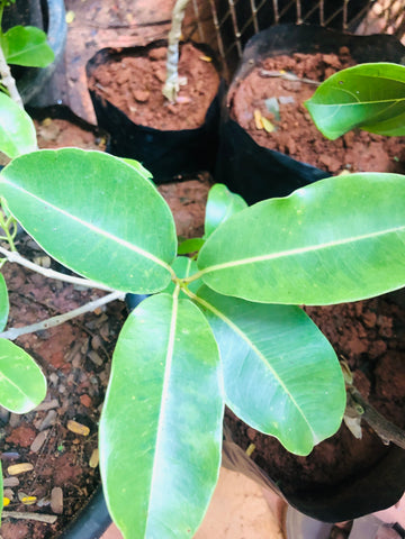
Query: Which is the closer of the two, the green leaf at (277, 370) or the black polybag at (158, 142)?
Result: Of the green leaf at (277, 370) and the black polybag at (158, 142), nearest the camera position is the green leaf.
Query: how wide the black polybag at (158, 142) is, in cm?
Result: The real width of the black polybag at (158, 142) is roughly 14.2 centimeters.
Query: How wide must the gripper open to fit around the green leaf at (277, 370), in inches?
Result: Edge to edge, the green leaf at (277, 370) spans 2.8 inches.
